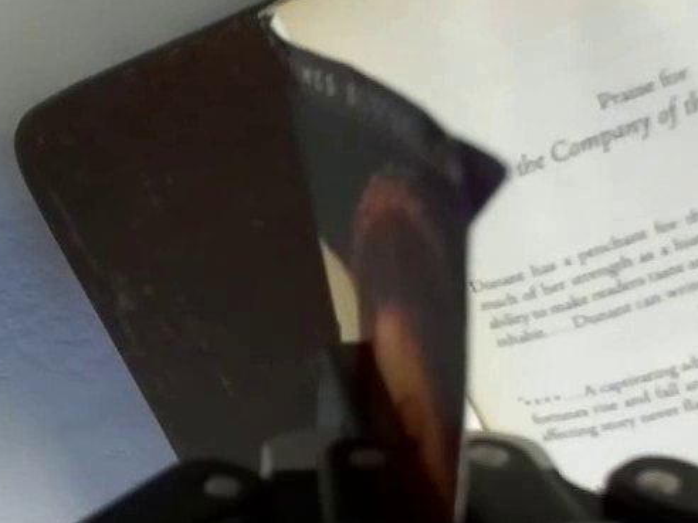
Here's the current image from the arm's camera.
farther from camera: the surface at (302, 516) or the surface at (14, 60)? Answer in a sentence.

I'd go with the surface at (14, 60).

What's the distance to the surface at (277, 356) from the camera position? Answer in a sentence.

It's roughly 16.9 in from the lens.

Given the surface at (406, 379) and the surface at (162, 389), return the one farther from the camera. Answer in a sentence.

The surface at (162, 389), it's more distant.

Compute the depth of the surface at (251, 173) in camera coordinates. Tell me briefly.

Estimated at 14.9 in.

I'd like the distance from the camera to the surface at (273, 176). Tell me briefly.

Close to 14.8 in.

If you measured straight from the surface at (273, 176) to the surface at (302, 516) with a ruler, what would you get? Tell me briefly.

Looks like 10.2 in.

